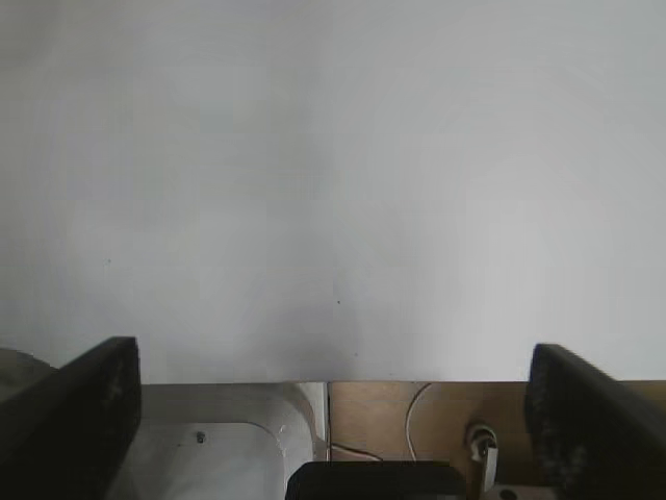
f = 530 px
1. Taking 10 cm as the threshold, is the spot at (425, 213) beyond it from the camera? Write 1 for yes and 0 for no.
1
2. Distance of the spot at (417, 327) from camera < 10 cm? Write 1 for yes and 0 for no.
0
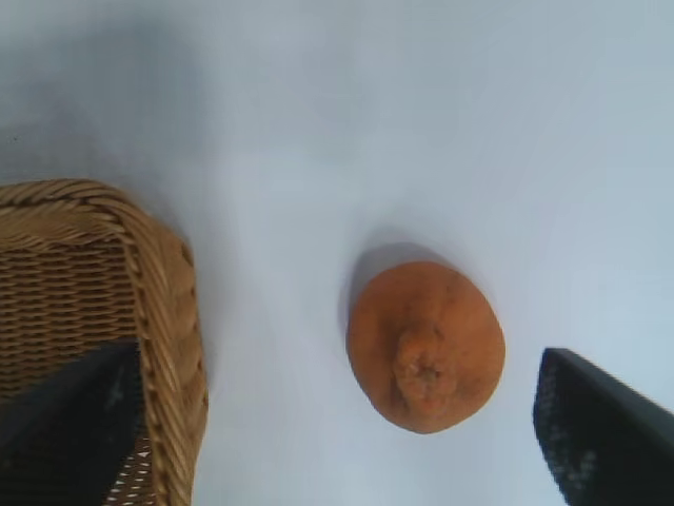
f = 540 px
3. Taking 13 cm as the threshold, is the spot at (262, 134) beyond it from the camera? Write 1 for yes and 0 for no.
1
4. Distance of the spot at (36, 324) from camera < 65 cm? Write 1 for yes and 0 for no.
1
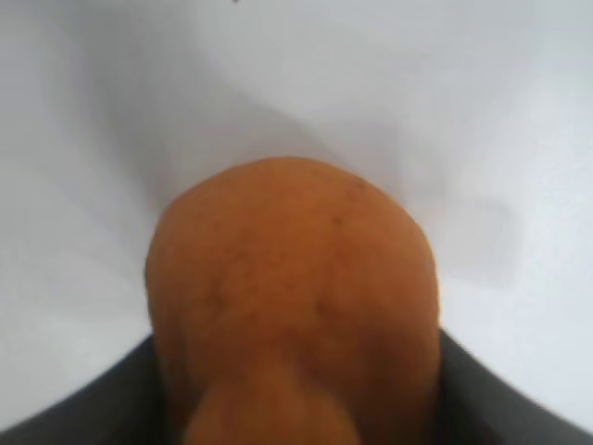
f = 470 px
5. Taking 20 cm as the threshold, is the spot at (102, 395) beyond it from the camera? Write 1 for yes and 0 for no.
0
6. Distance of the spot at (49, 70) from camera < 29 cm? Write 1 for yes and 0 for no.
1
